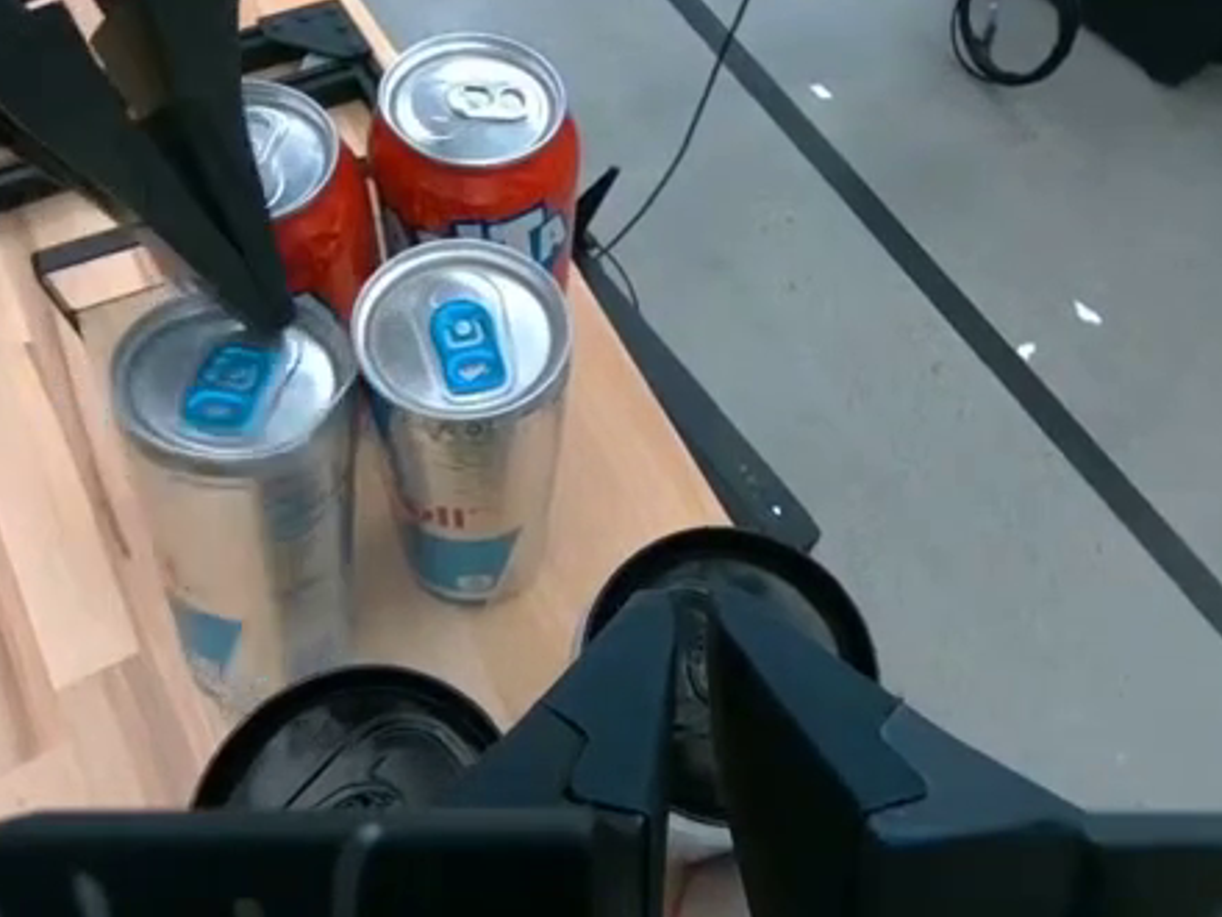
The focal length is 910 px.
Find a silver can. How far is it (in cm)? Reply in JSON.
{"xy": [462, 315], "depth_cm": 21.6}
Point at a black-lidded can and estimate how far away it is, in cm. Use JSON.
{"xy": [709, 557], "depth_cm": 17.7}
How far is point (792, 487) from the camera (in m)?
1.49
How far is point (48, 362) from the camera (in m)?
0.51
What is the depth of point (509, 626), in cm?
32.0
